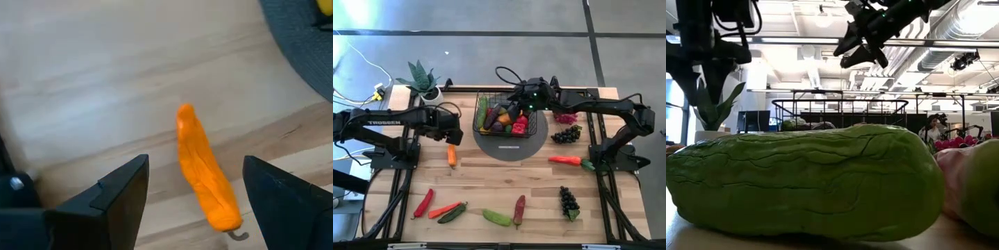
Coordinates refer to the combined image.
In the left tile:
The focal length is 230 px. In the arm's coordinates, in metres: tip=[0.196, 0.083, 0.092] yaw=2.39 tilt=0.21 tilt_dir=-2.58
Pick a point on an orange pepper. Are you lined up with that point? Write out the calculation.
Orange pepper: pixel (203, 170)
Where the gripper would land: (186, 135)
Offset right in the image ≈ 0.015 m
Offset up in the image ≈ -0.032 m
Image right, in the arm's axes = (cos(yaw), sin(yaw)) = (cos(2.39), sin(2.39)) = (-0.731, 0.683)
Image up, in the arm's axes = (-sin(yaw), cos(yaw)) = (-0.683, -0.731)
Move = offset right × image right + offset up × image up = 0.015 × (-0.731, 0.683) + (-0.032) × (-0.683, -0.731) = (0.011, 0.034) m
Goal = tip + move = (0.196, 0.083) + (0.011, 0.034) = (0.207, 0.117) m
Length of the move = √(0.011² + 0.034²) = 0.036 m
Lined up (within 0.02 m)? 0.036 ≥ 0.02, so no
